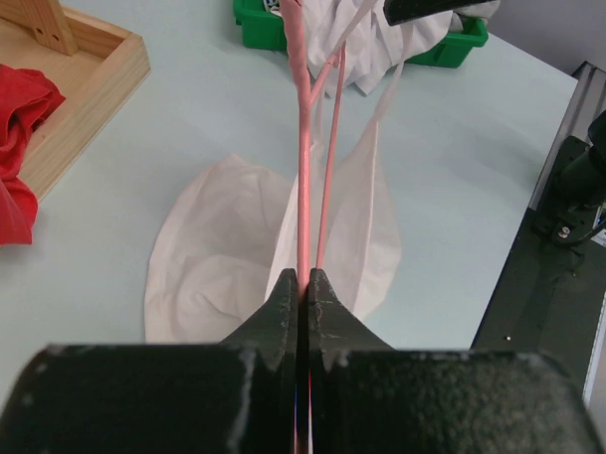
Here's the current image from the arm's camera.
> Determine whether the spot at pixel (510, 8) is positioned at a distance of less than 40 cm from the camera.
Options: Yes | No
No
> camera distance: the spot at pixel (414, 37) less than the spot at pixel (104, 308)?
Options: No | Yes
No
> Camera distance of the spot at pixel (450, 199)?
Options: 49.1 cm | 93.8 cm | 25.7 cm
49.1 cm
> How far into the scene is the spot at pixel (115, 32), counting from the camera?
Options: 26.3 cm | 47.4 cm | 85.4 cm
47.4 cm
> Estimate the distance between the camera and the spot at pixel (239, 219).
Options: 9.4 cm | 20.1 cm | 4.4 cm | 42.8 cm
42.8 cm
> I'd like the distance from the camera to the spot at pixel (265, 233).
Options: 42.6 cm | 21.4 cm | 84.5 cm
42.6 cm
> Between the spot at pixel (265, 233) and the spot at pixel (239, 219), how far is it?
Options: 0.7 cm | 1.5 cm | 3.3 cm | 0.3 cm
3.3 cm
